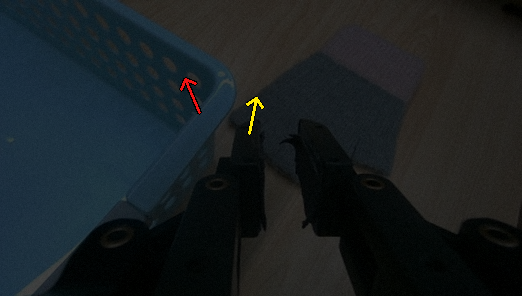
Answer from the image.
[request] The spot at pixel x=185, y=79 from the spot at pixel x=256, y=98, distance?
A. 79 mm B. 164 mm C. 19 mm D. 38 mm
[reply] A
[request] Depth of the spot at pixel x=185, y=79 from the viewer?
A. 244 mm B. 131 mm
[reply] B
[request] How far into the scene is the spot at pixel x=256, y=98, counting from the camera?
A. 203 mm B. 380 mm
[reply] A
